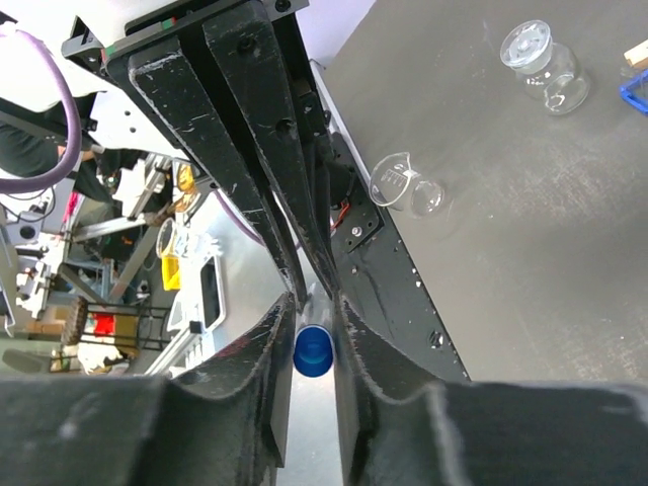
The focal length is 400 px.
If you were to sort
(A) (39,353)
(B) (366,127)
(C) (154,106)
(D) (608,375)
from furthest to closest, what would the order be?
(A) (39,353) > (B) (366,127) > (D) (608,375) > (C) (154,106)

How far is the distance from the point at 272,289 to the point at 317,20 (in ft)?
1.539

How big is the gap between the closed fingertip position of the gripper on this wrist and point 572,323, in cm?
27.8

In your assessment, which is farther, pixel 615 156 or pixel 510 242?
pixel 510 242

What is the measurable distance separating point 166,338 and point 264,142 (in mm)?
3072

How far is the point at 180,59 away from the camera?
13.3cm

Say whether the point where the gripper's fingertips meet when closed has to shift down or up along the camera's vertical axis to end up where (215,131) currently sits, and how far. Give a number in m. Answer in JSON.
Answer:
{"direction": "up", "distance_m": 0.064}

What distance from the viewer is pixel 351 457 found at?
6.2cm

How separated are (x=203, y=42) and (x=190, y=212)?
93.5 cm

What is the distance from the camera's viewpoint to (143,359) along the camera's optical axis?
10.507 feet

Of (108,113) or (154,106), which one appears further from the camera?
(108,113)

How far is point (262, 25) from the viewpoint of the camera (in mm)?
132

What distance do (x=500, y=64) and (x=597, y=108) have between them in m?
0.125

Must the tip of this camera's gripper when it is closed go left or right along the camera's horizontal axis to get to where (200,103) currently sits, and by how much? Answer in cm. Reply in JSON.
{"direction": "left", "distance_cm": 4.1}

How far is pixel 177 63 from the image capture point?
13.3 centimetres

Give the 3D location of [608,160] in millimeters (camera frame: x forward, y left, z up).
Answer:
(331, -240, 73)

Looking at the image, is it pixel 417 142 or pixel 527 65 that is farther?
pixel 417 142

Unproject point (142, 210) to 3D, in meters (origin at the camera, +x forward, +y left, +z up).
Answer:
(1.417, 0.652, 0.130)

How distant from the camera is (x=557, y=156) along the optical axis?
1.192 feet

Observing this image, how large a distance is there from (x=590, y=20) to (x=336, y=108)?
36.4 centimetres

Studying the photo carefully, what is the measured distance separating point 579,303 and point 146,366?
3342 millimetres

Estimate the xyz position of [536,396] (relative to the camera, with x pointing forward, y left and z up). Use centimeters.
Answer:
(3.4, -1.8, -1.3)

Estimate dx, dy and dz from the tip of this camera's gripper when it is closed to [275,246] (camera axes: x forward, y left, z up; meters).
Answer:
(0.022, 0.017, 0.020)

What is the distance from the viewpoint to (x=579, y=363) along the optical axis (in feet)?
1.035

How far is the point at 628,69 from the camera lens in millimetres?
334

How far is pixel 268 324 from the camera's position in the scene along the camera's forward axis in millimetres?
108

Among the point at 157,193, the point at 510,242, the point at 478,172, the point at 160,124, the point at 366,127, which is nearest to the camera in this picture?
the point at 160,124
